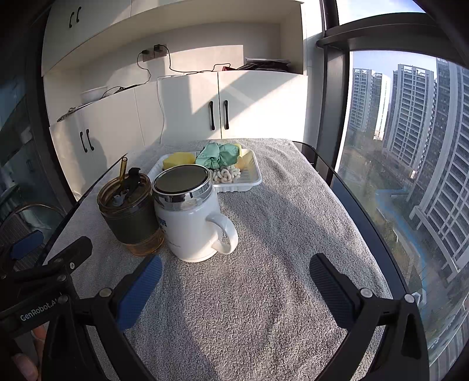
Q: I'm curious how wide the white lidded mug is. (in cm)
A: 8.0 cm
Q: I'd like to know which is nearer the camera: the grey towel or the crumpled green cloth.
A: the grey towel
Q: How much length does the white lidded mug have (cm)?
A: 13.9 cm
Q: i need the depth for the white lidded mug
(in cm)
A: 20.4 cm
